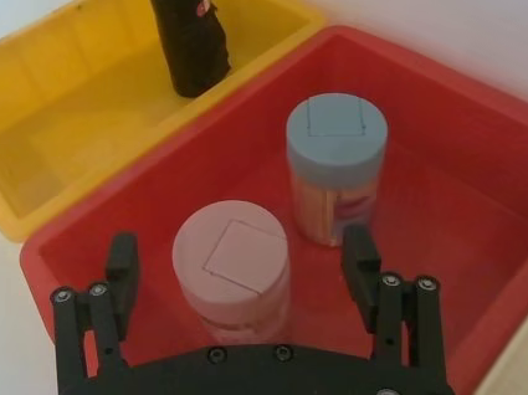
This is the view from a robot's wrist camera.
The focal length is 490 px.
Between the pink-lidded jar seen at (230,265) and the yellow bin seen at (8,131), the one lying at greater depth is the yellow bin.
